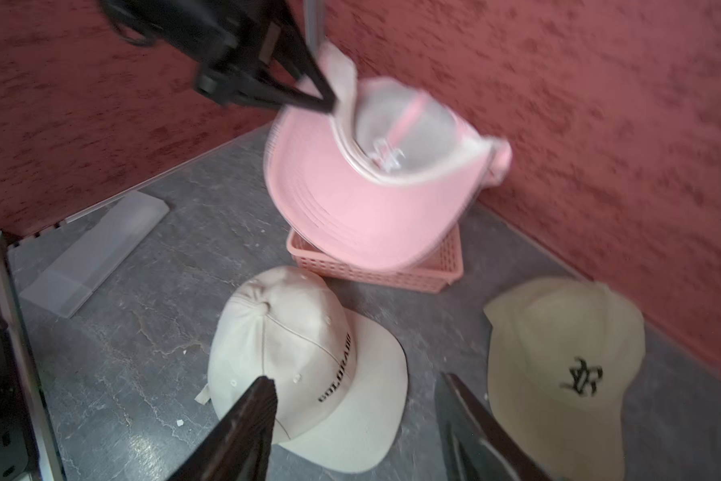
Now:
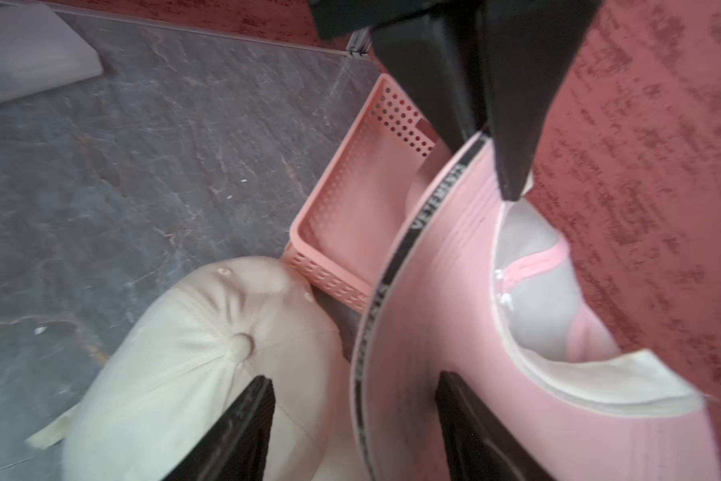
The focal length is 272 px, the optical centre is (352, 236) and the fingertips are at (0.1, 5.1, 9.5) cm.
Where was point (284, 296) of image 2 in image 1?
[284, 280]
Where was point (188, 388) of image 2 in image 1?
[243, 334]
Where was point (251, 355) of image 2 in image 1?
[269, 311]
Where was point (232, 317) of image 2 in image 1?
[257, 298]
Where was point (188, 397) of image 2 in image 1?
[244, 337]
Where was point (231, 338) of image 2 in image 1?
[257, 306]
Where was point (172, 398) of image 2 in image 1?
[238, 340]
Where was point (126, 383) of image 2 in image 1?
[219, 342]
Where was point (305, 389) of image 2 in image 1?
[308, 322]
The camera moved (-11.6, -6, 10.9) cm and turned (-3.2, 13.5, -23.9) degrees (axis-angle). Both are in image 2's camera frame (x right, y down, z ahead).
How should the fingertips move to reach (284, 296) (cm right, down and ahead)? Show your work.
In image 1: (284, 280)
Lens distortion: small
Without the rotation = (284, 280) rotated by (3.2, -13.5, 23.9) degrees = (202, 220)
Disparity in x = 202 − 284 = -82 px
Pixels from centre = 202 − 352 = -150 px
Depth = (focal length × move right − pixels from centre × move ahead) ÷ disparity = (272 × (-11.6) − (-150) × 10.9) ÷ (-82) = (-3155.2 − (-1635)) ÷ (-82) = -1520.2 ÷ (-82) = 18.5 cm
Right of the camera ≈ -4.7 cm
Down from the camera ≈ 3.9 cm
From the fingertips = (right, down, depth) − fingertips = (-4.7, 3.9, 18.5) − (0.1, 5.1, 9.5) = (-4.8, -1.2, 9.0) cm
If I closed now, would that point be between the fingertips? no
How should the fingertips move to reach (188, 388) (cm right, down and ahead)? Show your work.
In image 1: (243, 334)
Lens distortion: small
Without the rotation = (243, 334) rotated by (3.2, -13.5, 23.9) degrees = (130, 257)
Disparity in y = 257 − 388 = -131 px
Pixels from centre = 257 − 236 = 21 px
Depth = (focal length × move down − pixels from centre × move ahead) ÷ disparity = (272 × (-6) − 21 × 10.9) ÷ (-131) = (-1632 − 228.9) ÷ (-131) = -1860.9 ÷ (-131) = 14.2 cm
Right of the camera ≈ -8.6 cm
Down from the camera ≈ 7.4 cm
From the fingertips = (right, down, depth) − fingertips = (-8.6, 7.4, 14.2) − (0.1, 5.1, 9.5) = (-8.7, 2.3, 4.7) cm
If I closed now, would that point be between the fingertips? no
